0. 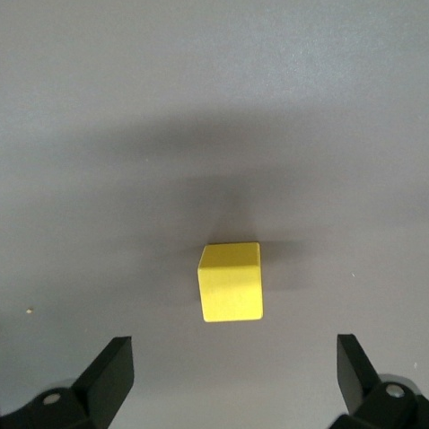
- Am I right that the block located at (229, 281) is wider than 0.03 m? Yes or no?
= Yes
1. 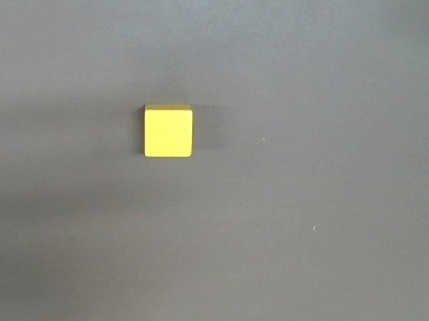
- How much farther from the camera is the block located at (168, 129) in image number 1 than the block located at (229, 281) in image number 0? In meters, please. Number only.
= 0.210
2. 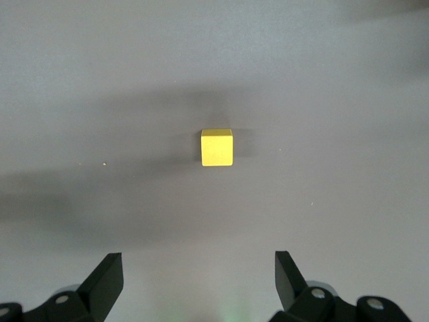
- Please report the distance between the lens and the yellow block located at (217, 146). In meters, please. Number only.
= 0.408
